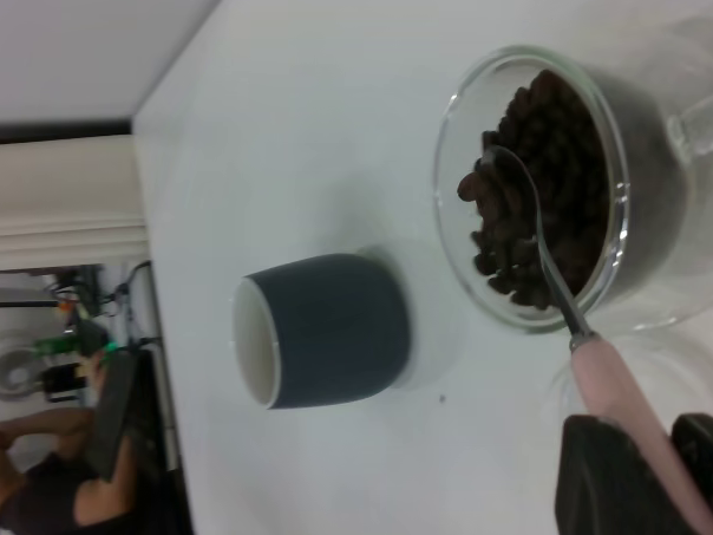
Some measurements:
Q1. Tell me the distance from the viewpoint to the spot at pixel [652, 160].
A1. 22.4 cm

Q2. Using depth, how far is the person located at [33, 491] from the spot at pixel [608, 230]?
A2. 220.4 cm

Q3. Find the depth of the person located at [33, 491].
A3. 206.9 cm

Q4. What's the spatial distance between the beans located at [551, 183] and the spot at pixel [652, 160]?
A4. 3.1 cm

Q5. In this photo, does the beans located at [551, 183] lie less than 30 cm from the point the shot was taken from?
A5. yes

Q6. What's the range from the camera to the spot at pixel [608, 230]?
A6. 21.5 cm

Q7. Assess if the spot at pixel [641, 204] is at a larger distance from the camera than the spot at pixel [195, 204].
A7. no

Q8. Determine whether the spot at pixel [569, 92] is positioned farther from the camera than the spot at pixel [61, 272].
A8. no

